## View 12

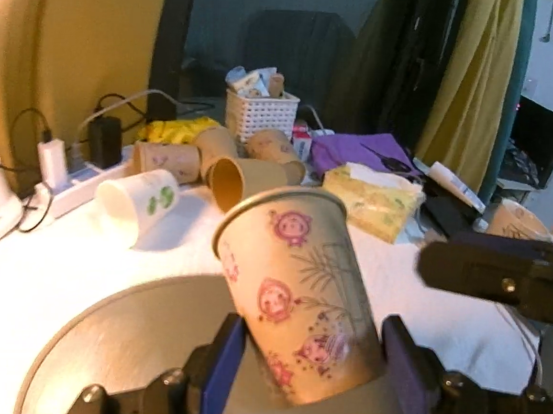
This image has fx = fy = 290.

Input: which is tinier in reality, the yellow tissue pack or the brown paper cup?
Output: the brown paper cup
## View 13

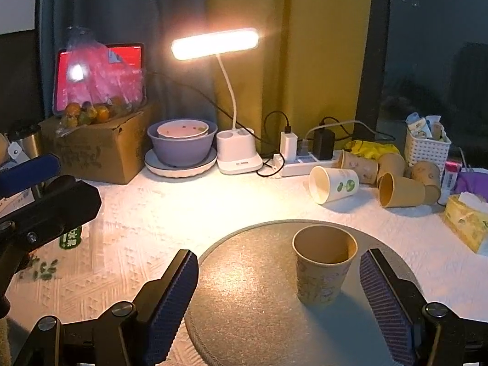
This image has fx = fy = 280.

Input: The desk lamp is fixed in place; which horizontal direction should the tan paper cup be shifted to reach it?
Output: left
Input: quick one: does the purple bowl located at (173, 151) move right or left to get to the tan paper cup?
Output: right
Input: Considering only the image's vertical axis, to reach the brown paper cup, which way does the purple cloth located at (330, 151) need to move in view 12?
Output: down
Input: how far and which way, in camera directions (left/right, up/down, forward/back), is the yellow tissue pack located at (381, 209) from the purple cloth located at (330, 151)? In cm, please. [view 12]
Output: 5.6 centimetres right, 12.0 centimetres down and 12.4 centimetres back
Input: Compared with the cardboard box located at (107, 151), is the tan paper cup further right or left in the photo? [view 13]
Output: right
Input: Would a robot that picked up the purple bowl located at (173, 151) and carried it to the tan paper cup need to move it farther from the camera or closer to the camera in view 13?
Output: closer
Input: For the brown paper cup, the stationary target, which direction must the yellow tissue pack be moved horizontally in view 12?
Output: left
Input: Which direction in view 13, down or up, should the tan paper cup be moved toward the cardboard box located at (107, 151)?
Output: up
